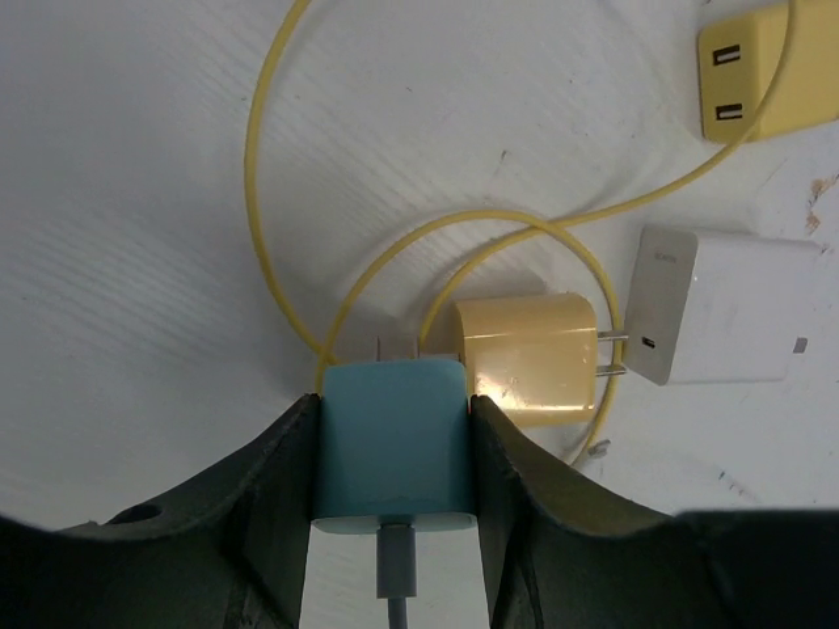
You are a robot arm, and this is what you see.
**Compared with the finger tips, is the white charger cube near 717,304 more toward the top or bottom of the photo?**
top

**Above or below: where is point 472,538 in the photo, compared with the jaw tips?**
below

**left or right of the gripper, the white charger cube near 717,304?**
right

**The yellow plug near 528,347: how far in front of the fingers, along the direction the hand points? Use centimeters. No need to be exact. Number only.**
2

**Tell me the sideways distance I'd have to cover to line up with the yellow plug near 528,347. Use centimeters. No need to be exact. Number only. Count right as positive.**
4

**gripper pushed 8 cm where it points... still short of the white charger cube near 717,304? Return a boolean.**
false

